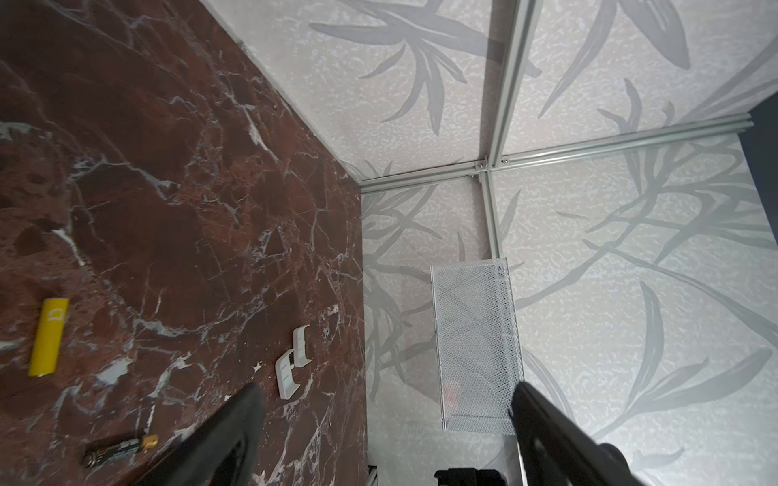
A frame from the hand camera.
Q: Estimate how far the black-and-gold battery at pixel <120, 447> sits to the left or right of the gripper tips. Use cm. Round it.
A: left: 19 cm
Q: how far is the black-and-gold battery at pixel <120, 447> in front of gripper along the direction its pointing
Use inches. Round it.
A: about 2 in
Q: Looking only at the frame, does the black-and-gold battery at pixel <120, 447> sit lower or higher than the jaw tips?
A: lower
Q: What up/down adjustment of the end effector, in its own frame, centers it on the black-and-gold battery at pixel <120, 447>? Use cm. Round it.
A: down: 13 cm
